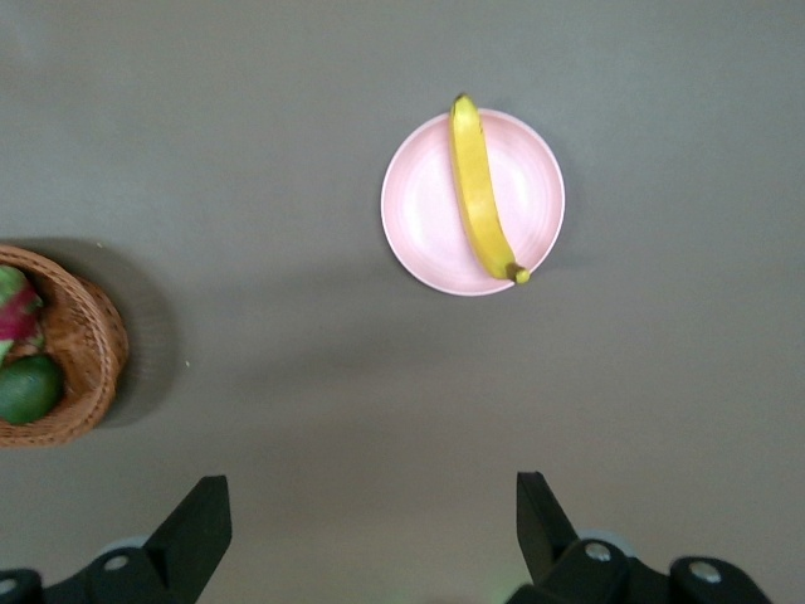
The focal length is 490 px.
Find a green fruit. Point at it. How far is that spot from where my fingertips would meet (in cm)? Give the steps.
Where the fingertips would meet: at (373, 481), depth ≈ 16.4 cm
Green fruit: at (32, 383), depth ≈ 56.2 cm
Ahead = object depth - fingertip depth = 56.2 - 16.4 = 39.8 cm
Right of the fingertips ≈ -42.5 cm
Down from the fingertips ≈ 3.3 cm
Straight-line distance = sqrt(ahead^2 + right^2 + down^2) = sqrt(39.8^2 + (-42.5)^2 + 3.3^2) = 58.3 cm
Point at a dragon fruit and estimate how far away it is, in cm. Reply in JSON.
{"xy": [20, 302], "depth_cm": 52.6}
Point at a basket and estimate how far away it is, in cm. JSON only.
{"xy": [82, 326], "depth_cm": 58.4}
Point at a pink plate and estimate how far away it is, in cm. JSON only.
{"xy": [423, 227], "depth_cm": 54.3}
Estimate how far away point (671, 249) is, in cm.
53.6
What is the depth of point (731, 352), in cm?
55.6
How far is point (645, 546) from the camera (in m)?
0.623
